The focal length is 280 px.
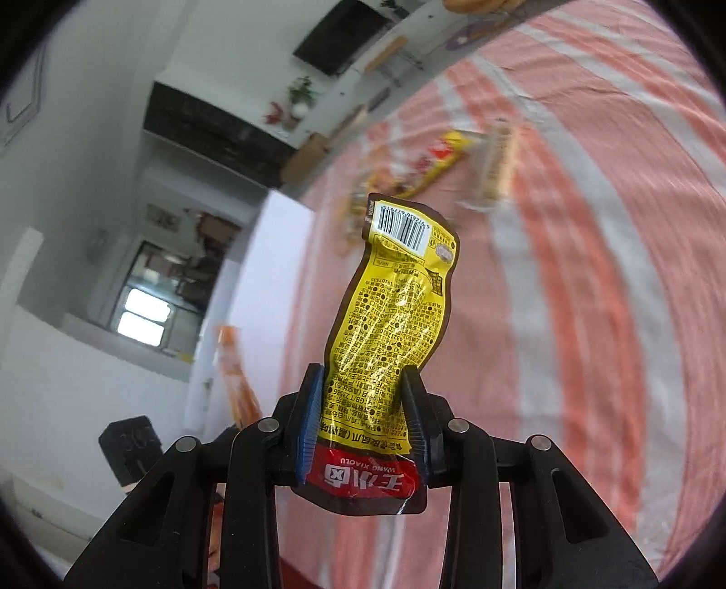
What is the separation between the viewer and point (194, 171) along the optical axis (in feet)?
11.135

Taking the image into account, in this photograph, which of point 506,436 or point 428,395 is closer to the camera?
point 428,395

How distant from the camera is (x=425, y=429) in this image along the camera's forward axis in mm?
78

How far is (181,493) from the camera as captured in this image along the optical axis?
0.046 metres

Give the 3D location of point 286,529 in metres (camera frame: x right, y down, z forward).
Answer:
(-0.086, 0.268, 0.238)

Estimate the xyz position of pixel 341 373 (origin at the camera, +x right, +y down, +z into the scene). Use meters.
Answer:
(-0.007, 0.029, 0.110)

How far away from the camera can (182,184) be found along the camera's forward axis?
10.960 feet

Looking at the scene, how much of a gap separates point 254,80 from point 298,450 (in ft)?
10.545

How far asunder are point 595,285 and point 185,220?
489.0 centimetres

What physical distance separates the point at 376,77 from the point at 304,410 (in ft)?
8.869

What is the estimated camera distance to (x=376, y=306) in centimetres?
12.1

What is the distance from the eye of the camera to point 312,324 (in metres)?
0.354

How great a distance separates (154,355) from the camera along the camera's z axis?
259.2 centimetres

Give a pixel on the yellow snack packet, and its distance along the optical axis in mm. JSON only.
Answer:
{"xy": [390, 308], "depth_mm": 121}

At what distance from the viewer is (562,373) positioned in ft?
0.380

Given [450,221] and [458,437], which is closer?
[458,437]

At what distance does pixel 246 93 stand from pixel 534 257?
3.241 metres

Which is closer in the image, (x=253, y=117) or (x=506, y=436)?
(x=506, y=436)
